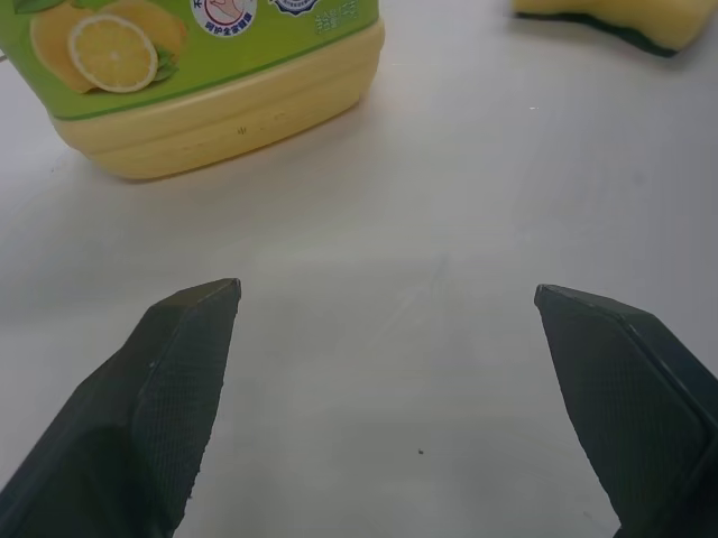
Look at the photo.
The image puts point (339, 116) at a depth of 8.8 inches.
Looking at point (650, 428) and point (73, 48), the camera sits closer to point (650, 428).
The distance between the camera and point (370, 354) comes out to 5.5 inches.
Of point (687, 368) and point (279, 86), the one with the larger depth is point (279, 86).
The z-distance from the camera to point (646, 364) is 2.6 inches.
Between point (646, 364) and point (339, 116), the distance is 7.6 inches.
